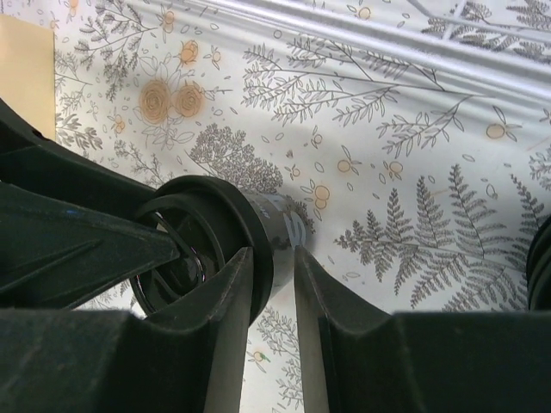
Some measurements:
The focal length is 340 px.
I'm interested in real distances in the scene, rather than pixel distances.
point <409, 107> / point <184, 26> distance: 0.198 m
distance from camera to point <184, 26>: 0.281 m
which farther point <332, 221> or point <439, 233>: point <332, 221>
point <292, 331> observed depth: 0.261 m
less depth (point <261, 295> vs point <143, 198>): point <261, 295>
distance from camera to point <409, 107>: 0.206 m
